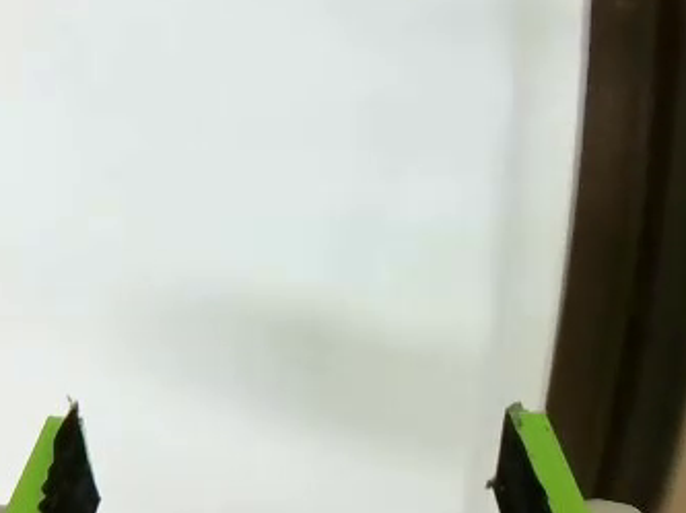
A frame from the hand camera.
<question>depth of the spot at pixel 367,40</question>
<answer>8.2 inches</answer>
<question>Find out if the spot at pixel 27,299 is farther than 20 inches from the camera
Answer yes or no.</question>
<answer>no</answer>
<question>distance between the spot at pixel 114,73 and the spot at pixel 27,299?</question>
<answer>3.4 inches</answer>
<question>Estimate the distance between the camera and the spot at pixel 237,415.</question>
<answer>9.4 inches</answer>
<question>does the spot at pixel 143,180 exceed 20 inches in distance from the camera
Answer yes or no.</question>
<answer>no</answer>
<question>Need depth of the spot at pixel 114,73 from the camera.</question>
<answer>8.8 inches</answer>
